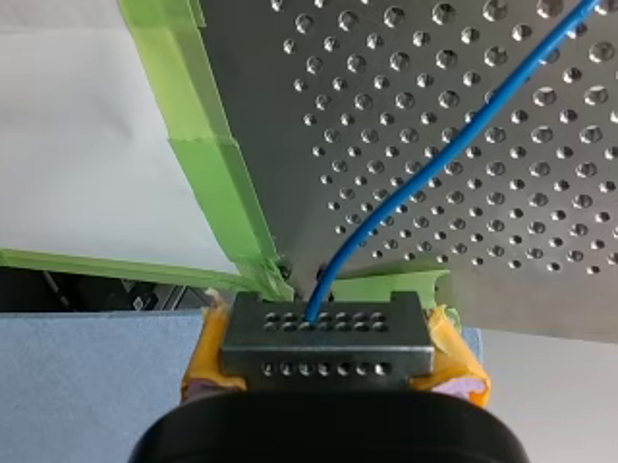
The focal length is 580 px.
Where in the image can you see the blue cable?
(443,153)

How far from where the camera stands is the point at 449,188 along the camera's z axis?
30.4cm

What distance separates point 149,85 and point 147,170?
0.069 metres

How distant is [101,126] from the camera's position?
353 millimetres

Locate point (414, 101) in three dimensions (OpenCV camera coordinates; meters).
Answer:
(0.049, -0.061, 0.272)

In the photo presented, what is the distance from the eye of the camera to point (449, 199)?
1.022 ft

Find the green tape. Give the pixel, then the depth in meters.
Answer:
(194,124), 0.326 meters

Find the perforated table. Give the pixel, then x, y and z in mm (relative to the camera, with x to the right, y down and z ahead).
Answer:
(580, 193), at (132, -18, 282)

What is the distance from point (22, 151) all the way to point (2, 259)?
0.556ft

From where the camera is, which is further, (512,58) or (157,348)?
(157,348)

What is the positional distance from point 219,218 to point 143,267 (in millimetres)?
115

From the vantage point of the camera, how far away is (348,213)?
34.1cm

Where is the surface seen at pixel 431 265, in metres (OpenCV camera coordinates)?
(0.075, 0.021, 0.352)

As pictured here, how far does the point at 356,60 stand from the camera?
0.882ft

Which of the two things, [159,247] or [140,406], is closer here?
[159,247]

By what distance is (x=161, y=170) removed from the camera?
36.5 centimetres

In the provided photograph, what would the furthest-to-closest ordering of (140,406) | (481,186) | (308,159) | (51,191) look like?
(140,406)
(51,191)
(308,159)
(481,186)

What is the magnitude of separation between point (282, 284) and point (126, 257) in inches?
5.27

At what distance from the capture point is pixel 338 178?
0.323 metres

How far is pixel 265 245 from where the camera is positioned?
39.0cm
